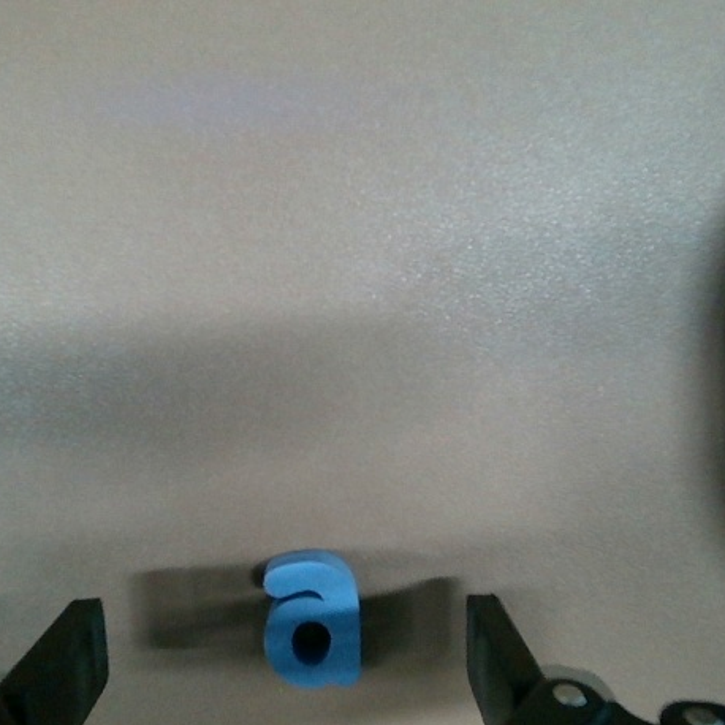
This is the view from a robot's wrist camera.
1. Work out how long the blue letter seen at (312, 632) is.
3.4 centimetres
2. Width of the blue letter seen at (312, 632) please.
2.2 centimetres
